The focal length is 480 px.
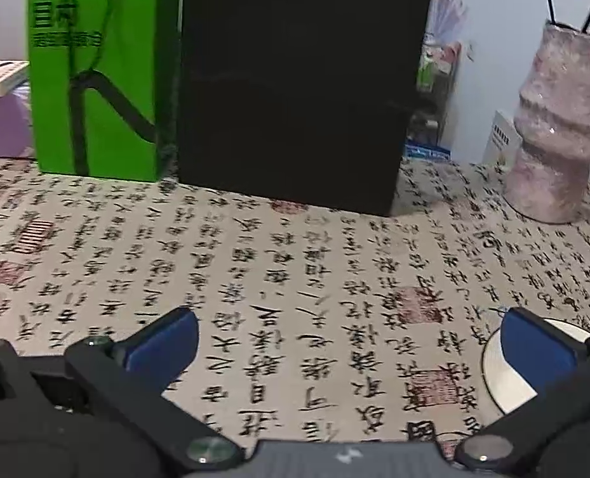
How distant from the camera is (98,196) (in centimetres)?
53.2

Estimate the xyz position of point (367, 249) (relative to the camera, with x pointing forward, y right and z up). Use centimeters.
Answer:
(49.6, 7.6, -1.1)

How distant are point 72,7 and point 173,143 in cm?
22.5

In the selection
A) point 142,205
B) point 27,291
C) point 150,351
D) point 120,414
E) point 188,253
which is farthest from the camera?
point 142,205

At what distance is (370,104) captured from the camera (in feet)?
1.575

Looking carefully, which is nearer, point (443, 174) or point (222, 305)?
point (222, 305)

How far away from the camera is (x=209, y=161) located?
0.552 metres

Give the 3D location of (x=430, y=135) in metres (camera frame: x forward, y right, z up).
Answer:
(2.140, 0.638, 0.485)

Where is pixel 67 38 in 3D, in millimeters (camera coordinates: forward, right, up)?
(479, -276, 227)

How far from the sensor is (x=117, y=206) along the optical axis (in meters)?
0.520

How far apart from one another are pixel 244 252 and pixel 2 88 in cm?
40.1

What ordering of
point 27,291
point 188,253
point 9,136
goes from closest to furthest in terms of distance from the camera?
point 27,291, point 188,253, point 9,136

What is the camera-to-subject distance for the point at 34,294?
39.2 centimetres

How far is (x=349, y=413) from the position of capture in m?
0.324

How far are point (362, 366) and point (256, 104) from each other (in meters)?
0.300

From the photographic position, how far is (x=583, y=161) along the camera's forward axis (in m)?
0.498

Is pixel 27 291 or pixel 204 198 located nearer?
pixel 27 291

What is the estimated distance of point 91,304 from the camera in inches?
15.49

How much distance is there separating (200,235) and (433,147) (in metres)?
1.793

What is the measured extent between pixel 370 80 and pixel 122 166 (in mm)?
321

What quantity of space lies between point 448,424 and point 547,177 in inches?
14.70

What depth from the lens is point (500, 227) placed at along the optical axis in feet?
1.769

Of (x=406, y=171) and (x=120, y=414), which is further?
(x=406, y=171)
